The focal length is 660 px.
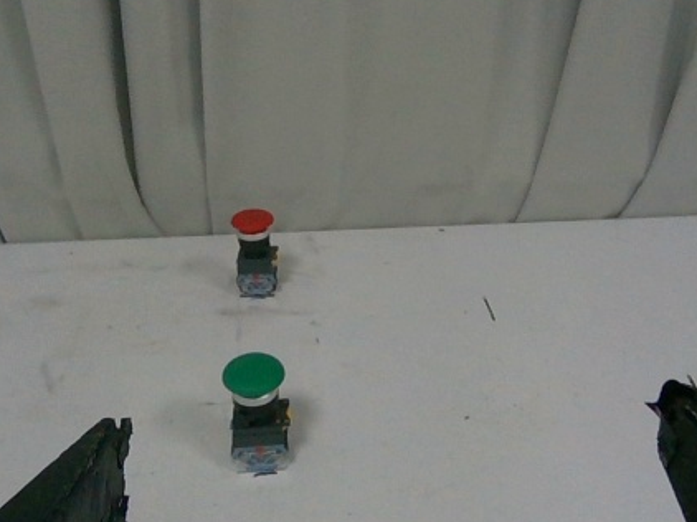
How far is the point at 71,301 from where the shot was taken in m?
0.599

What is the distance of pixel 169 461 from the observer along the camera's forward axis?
1.425 ft

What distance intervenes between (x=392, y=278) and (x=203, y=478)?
0.927ft

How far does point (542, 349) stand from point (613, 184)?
25.2cm

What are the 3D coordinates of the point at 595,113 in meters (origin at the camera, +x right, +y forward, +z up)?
(0.238, 0.651, 0.143)

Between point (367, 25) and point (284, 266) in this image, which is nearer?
point (367, 25)

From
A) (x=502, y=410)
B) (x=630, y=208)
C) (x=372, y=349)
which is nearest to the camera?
(x=502, y=410)

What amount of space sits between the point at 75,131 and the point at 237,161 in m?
0.156

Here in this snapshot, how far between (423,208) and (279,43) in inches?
9.14

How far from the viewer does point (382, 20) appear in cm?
58.5

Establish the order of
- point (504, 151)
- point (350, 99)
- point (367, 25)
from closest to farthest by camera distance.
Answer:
point (367, 25), point (350, 99), point (504, 151)

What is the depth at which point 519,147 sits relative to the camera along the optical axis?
26.53 inches

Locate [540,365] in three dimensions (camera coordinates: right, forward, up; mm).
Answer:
(152, 527, -83)

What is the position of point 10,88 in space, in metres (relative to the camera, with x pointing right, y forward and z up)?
(-0.313, 0.594, 0.160)

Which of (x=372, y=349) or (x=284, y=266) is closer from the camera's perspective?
(x=372, y=349)

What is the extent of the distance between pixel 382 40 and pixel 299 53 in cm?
7.5

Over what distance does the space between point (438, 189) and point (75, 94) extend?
0.367 metres

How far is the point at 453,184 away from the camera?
27.23 inches

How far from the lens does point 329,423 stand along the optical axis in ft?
1.534

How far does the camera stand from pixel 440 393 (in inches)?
19.58

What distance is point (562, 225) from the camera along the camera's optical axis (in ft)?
2.403

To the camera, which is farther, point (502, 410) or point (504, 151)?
point (504, 151)

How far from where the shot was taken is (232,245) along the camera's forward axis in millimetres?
690
